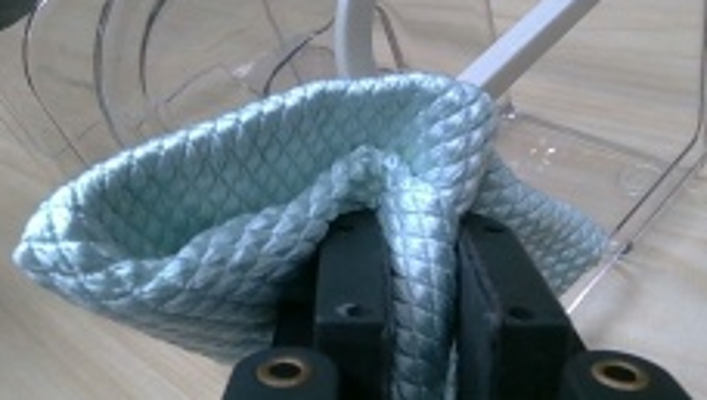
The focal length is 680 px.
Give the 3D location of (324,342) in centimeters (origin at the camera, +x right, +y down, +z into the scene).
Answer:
(-0.3, 1.6, 7.3)

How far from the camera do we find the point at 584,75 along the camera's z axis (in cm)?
27.1

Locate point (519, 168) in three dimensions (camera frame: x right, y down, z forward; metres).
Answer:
(0.060, -0.011, 0.244)

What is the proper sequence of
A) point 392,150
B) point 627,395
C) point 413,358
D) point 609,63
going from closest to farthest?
point 627,395, point 413,358, point 392,150, point 609,63

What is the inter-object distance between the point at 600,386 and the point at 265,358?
34 mm

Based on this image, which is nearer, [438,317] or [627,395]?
[627,395]

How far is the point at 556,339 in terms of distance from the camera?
0.072 meters

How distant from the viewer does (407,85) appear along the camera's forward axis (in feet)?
0.348

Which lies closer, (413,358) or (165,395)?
(413,358)

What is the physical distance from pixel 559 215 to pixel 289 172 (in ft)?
0.188

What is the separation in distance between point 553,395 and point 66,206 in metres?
0.068

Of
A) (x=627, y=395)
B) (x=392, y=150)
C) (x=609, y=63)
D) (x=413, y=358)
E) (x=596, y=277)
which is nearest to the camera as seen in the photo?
(x=627, y=395)

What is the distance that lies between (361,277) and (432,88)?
3.8 centimetres

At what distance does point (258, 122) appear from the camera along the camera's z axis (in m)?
0.100

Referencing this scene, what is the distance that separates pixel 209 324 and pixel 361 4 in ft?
0.239

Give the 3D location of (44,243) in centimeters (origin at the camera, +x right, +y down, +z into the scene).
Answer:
(-4.2, 0.6, 9.0)

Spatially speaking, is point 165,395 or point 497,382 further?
point 165,395

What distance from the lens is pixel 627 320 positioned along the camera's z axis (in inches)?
7.39

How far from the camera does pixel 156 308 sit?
9.2 centimetres

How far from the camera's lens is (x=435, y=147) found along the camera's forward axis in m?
0.105

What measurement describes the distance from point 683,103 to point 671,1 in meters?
0.071

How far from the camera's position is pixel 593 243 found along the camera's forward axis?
143 mm

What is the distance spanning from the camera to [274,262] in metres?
0.095
